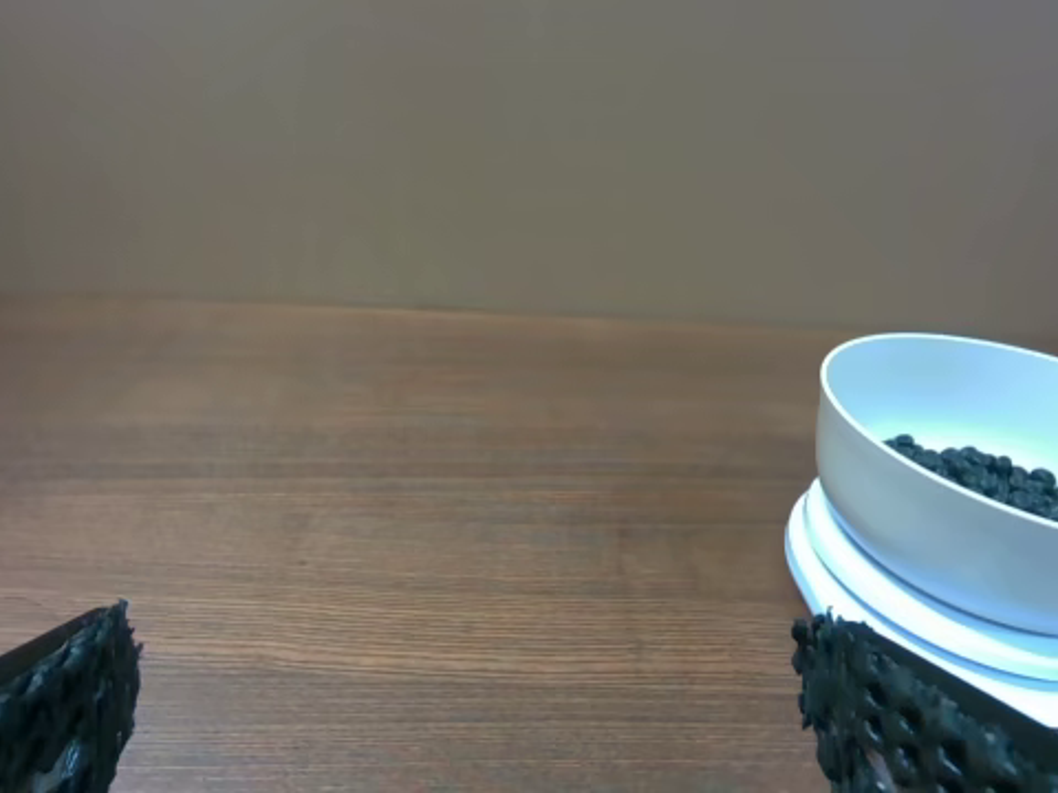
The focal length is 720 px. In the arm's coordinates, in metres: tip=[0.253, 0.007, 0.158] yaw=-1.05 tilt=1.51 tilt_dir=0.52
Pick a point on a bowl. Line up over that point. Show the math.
Bowl: at (1054, 580)
Spot straight below the gripper: below the picture
Offset right in the picture ≈ 0.201 m
Offset up in the picture ≈ 0.117 m
Picture right, in the arm's axes = (cos(yaw), sin(yaw)) = (cos(-1.05), sin(-1.05)) = (0.498, -0.867)
Picture up, in the arm's axes = (-sin(yaw), cos(yaw)) = (0.867, 0.498)
Move = offset right × picture right + offset up × picture up = 0.201 × (0.498, -0.867) + 0.117 × (0.867, 0.498) = (0.202, -0.116) m
Target = tip + move = (0.253, 0.007) + (0.202, -0.116) = (0.455, -0.109) m
Distance to move = √(0.202² + (-0.116)²) = 0.233 m
Lined up to begin with (within 0.02 m)? 0.233 ≥ 0.02, so no
